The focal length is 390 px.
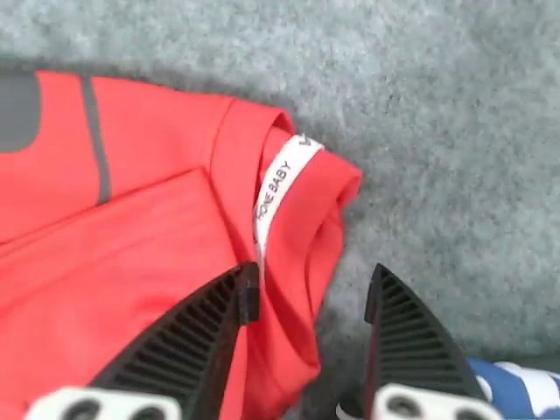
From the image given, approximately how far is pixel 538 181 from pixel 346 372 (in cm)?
12.0

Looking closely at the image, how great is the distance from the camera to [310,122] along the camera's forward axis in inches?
6.02

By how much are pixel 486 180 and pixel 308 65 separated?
89mm

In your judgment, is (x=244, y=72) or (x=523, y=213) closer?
(x=244, y=72)

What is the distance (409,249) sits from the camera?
172 mm

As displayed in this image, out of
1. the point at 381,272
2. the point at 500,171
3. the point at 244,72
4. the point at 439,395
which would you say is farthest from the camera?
the point at 500,171

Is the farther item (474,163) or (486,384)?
(474,163)

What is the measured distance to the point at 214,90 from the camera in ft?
0.483

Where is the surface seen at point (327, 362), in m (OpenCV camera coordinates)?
(0.018, 0.070, 0.183)

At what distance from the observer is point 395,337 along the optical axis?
3.80 inches

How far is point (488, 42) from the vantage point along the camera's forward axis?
0.152 m

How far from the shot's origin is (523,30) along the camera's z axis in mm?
152

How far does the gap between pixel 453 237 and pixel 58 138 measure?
0.157 m

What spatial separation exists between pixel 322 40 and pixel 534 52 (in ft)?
0.277

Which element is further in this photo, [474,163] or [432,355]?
[474,163]

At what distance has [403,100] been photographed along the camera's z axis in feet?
0.506

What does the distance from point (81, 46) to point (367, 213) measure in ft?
0.406

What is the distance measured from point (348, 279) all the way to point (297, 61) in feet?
0.302

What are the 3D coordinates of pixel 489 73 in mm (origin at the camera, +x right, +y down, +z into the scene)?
(79, -54, 155)

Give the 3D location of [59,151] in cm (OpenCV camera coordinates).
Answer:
(-7.5, -1.9, 12.9)

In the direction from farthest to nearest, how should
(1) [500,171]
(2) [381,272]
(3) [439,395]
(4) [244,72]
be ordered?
(1) [500,171] > (4) [244,72] > (2) [381,272] > (3) [439,395]

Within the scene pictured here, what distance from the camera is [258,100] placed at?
0.150 meters

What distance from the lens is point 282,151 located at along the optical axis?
132 millimetres
